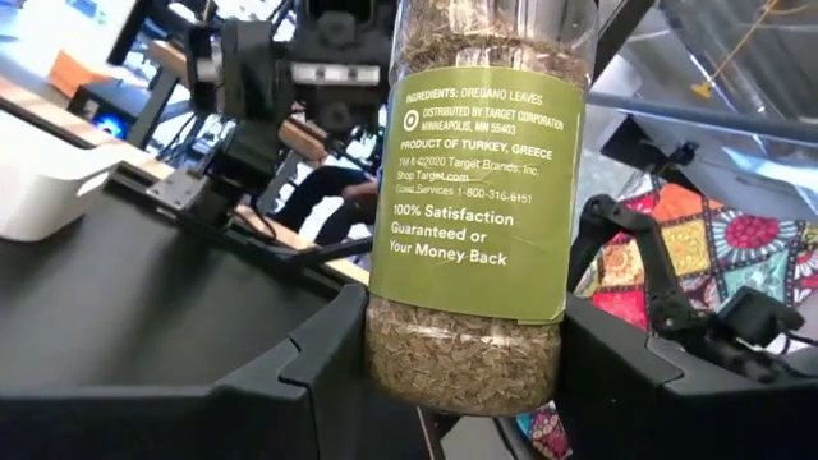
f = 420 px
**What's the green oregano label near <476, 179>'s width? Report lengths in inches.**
1.6 inches

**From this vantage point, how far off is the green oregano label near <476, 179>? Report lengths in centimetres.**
8.1 centimetres

